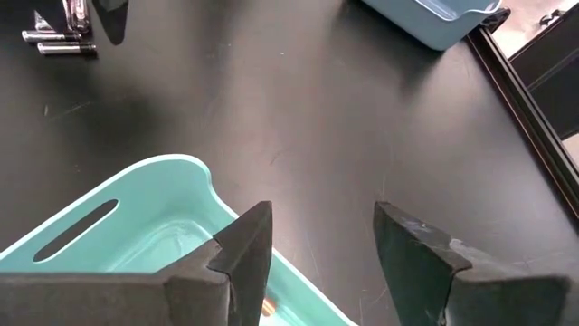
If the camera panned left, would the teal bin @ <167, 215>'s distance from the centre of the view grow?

no

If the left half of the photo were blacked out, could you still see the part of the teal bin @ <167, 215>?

no

